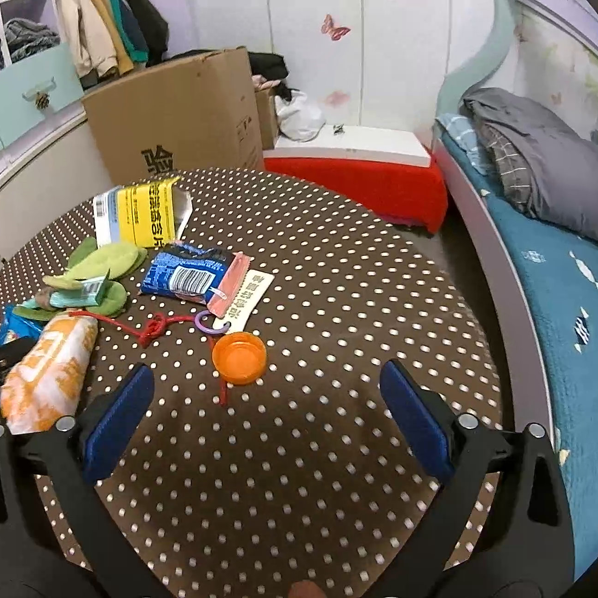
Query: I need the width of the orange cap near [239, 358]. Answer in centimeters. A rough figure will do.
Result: Looks like 3 cm.
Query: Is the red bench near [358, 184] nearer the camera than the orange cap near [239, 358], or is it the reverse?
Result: The orange cap, by the look of it.
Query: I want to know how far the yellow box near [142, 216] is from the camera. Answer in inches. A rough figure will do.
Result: Somewhere near 9 in.
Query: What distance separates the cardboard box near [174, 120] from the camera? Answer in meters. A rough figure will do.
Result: That's 0.62 m.
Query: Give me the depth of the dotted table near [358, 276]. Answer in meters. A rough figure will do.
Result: The camera is 0.19 m from the dotted table near [358, 276].
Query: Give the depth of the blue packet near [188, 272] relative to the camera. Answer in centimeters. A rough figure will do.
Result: It's 19 cm away.
